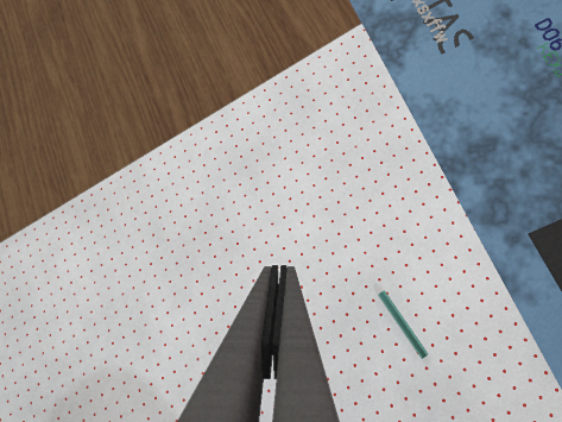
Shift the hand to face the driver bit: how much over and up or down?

Right 6.0cm, down 6.8cm.

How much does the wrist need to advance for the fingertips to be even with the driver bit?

About 5.8cm.

